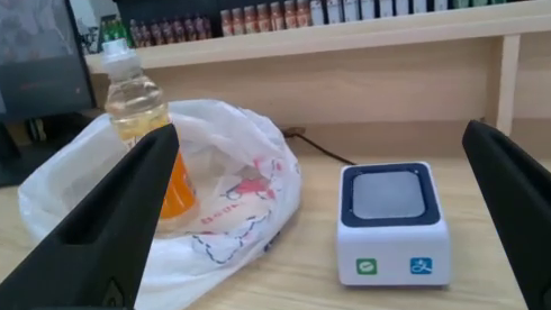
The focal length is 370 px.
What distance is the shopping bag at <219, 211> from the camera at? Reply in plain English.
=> Looks like 49.0 cm.
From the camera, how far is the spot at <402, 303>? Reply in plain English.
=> The depth is 31.7 cm.
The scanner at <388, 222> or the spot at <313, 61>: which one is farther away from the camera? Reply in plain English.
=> The spot at <313, 61> lies farther out.
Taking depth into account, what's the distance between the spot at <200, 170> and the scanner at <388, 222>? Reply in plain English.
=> Close to 31.8 cm.
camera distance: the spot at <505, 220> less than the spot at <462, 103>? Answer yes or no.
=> Yes
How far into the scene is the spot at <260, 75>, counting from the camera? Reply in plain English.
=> It's about 68.7 cm away.
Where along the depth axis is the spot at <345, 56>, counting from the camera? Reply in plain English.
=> Its depth is about 61.4 cm.
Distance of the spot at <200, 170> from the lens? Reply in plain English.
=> Close to 55.7 cm.
